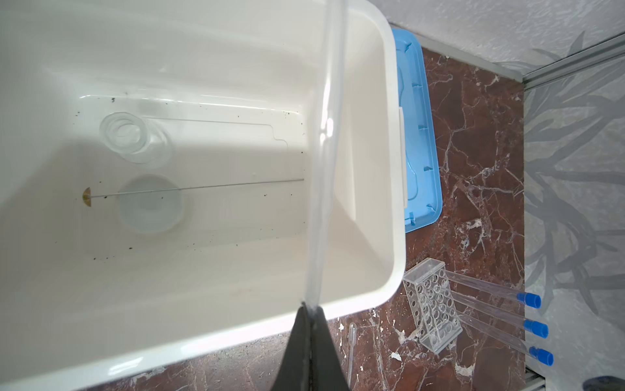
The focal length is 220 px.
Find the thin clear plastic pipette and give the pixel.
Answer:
[324,152]

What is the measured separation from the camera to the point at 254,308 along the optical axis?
0.16 metres

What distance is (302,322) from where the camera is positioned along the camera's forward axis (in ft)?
0.27

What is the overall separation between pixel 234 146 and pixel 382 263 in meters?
0.23

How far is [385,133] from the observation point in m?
0.19

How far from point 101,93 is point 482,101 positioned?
2.246 ft

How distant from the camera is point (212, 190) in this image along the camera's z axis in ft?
0.96

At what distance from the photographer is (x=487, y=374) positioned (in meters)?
0.49

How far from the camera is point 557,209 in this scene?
54.9 centimetres

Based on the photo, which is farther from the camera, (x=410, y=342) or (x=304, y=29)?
(x=410, y=342)

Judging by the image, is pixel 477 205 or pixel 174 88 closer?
pixel 174 88

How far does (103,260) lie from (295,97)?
0.985 ft

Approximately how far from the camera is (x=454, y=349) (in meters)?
0.45

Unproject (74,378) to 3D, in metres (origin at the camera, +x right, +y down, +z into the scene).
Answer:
(-0.124, 0.089, 0.114)

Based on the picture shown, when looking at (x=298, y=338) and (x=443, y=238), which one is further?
(x=443, y=238)

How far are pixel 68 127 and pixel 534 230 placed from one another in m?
0.95

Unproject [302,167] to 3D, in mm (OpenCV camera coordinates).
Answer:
(-13, -39, 339)

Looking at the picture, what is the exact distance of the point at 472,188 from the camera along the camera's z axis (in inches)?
18.94
